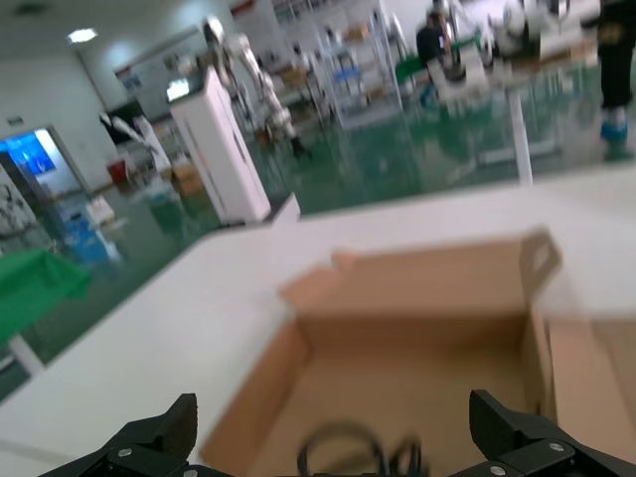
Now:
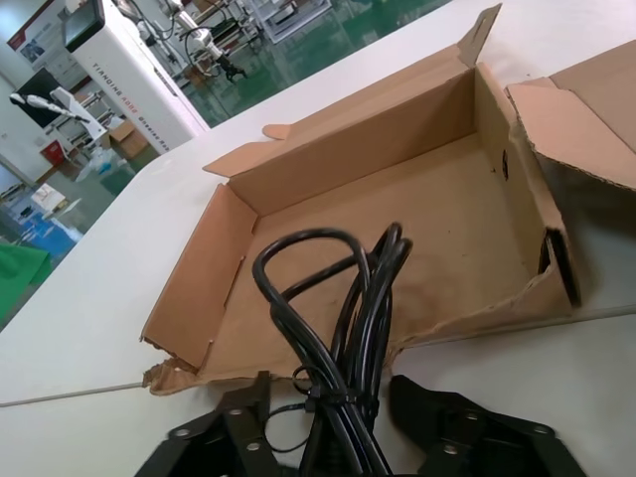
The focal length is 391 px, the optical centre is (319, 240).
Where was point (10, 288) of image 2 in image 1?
[46, 298]
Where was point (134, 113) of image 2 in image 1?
[203, 166]
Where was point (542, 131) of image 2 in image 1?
[574, 418]
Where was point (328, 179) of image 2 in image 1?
[380, 342]
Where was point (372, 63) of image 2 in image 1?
[435, 221]
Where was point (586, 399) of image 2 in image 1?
out of view
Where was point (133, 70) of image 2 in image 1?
[216, 131]
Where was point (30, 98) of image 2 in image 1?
[116, 122]
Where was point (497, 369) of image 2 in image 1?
out of view
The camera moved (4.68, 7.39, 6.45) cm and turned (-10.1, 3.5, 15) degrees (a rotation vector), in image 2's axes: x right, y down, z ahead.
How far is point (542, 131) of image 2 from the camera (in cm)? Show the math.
Match in image 1: (574, 418)
Lens distortion: small
Without the rotation = (574, 418) rotated by (10.1, -3.5, -15) degrees = (556, 275)
Disparity in y = 275 - 131 = 144 px
Pixels from centre = 275 - 240 = 35 px
Depth = (focal length · move down - pixels from centre · move ahead) / disparity = (391 · 7.39 - 35 · 6.45) / 144 = (2889.49 - 225.75) / 144 = 2663.74 / 144 = 18.5 cm
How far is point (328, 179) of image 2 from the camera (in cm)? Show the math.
Match in image 1: (380, 342)
Lens distortion: small
Without the rotation = (380, 342) rotated by (10.1, -3.5, -15) degrees = (369, 256)
Disparity in y = 256 - 179 = 77 px
Pixels from centre = 256 - 240 = 16 px
Depth = (focal length · move down - pixels from centre · move ahead) / disparity = (391 · 7.39 - 16 · 6.45) / 77 = (2889.49 - 103.2) / 77 = 2786.29 / 77 = 36.2 cm
